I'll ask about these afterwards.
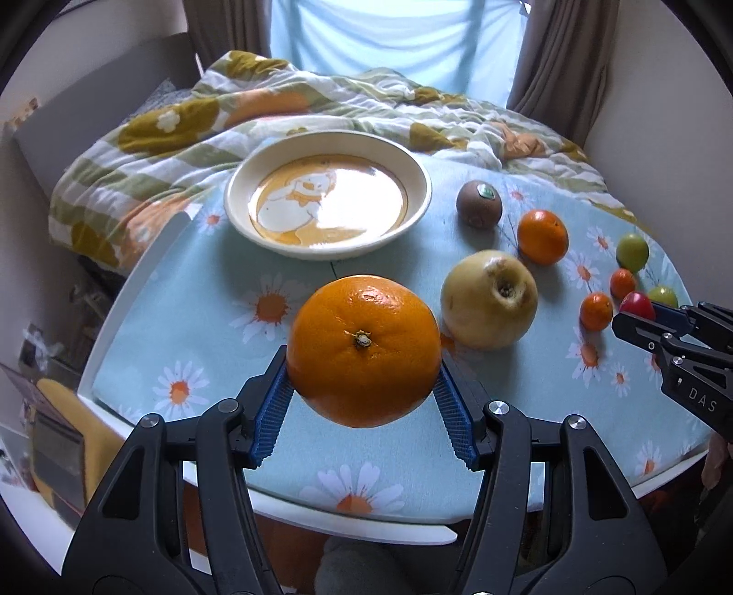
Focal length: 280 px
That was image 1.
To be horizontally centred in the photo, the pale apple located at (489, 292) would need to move left.
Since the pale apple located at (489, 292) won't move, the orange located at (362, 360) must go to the right in the image to meet it.
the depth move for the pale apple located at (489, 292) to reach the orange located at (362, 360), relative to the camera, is closer
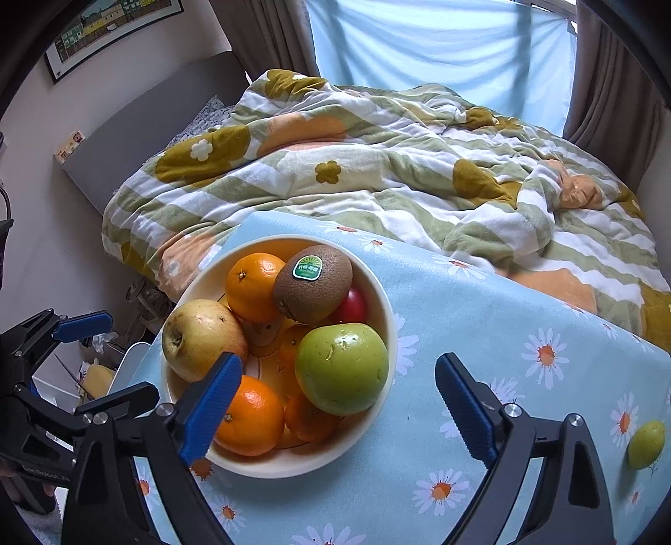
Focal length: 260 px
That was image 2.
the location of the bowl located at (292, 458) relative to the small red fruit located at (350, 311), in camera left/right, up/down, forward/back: 4.0 cm to the left, 9.6 cm down and 4.4 cm back
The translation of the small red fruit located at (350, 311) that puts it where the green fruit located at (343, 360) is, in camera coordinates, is 0.7 cm to the left, 2.0 cm down and 5.7 cm back.
